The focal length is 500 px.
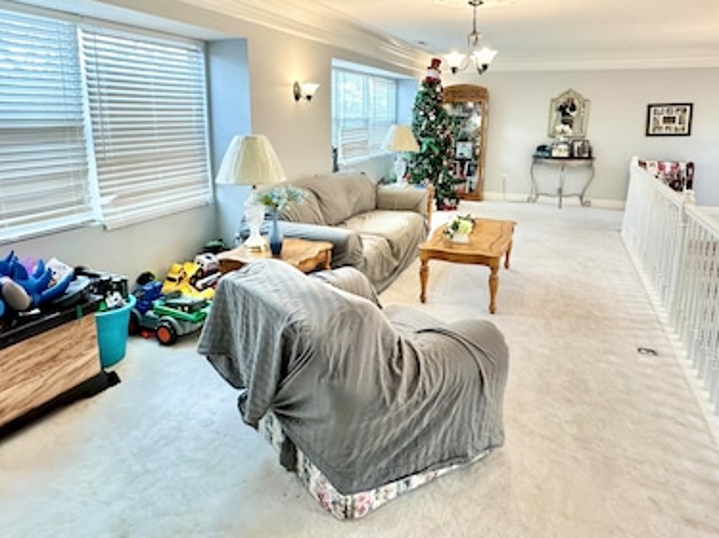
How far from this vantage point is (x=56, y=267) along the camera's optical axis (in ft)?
8.99

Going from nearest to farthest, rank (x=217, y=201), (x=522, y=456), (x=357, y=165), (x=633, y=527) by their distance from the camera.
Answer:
(x=633, y=527) < (x=522, y=456) < (x=217, y=201) < (x=357, y=165)

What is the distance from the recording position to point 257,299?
1.84 meters

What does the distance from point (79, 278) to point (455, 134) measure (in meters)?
6.33

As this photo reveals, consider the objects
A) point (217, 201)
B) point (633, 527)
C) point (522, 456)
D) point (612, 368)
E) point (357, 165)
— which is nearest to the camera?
point (633, 527)

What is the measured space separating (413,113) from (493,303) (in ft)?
14.5

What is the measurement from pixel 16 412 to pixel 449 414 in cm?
197

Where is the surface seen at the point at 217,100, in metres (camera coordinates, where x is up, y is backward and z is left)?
(1.45, -4.06, 1.20)

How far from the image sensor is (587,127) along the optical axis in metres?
7.53

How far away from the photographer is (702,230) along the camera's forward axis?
2889 mm

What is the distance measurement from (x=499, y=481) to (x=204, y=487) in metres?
1.19

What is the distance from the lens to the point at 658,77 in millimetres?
6962

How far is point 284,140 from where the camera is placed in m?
4.48

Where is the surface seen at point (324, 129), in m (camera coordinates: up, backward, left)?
(1.52, -5.15, 0.36)

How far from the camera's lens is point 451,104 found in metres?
8.15

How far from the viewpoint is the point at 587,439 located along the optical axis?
2420 mm

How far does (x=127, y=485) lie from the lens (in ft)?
7.03

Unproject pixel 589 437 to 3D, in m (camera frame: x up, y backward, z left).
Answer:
(-0.76, -2.43, -1.07)

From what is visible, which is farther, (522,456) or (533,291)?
(533,291)

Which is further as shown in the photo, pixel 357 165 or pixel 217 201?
pixel 357 165

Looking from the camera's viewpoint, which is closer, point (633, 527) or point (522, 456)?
point (633, 527)

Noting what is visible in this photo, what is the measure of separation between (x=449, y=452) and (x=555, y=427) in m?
0.69

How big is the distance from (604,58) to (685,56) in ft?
3.39
